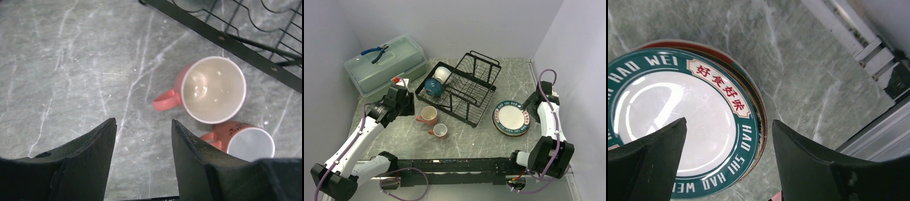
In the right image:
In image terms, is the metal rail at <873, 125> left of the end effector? no
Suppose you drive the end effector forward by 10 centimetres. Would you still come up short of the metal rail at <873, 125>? no
